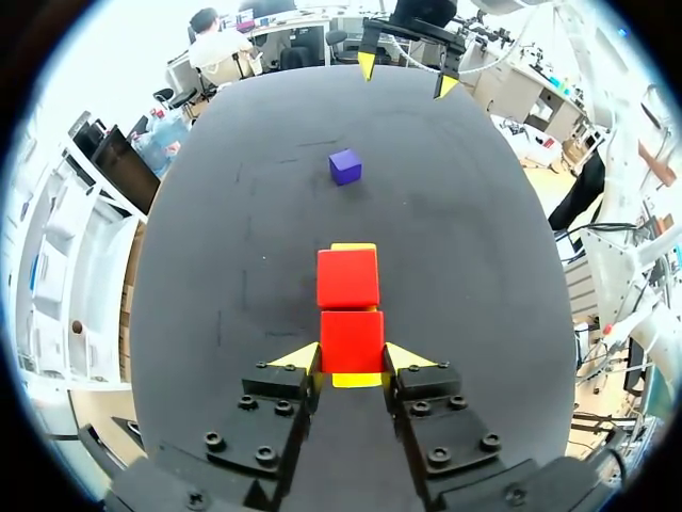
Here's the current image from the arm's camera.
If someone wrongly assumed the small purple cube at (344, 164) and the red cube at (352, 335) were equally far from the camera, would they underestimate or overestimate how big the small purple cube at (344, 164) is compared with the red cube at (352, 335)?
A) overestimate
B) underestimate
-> B
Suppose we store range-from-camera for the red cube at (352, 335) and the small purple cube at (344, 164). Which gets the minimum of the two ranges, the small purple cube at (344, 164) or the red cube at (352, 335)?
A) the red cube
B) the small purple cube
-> A
